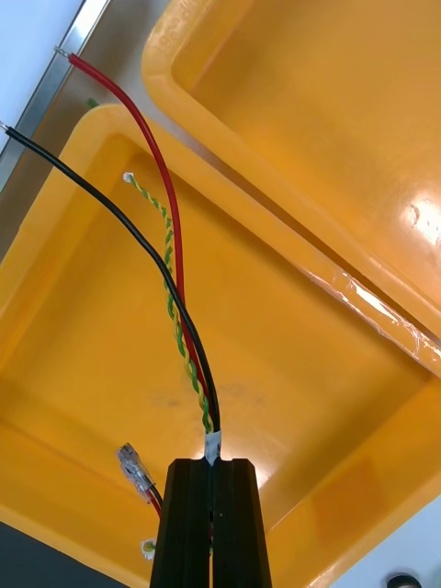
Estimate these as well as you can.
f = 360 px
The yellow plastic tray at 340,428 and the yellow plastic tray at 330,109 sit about 0.26 m from each other.
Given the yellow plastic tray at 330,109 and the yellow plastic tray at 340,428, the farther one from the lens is the yellow plastic tray at 340,428.
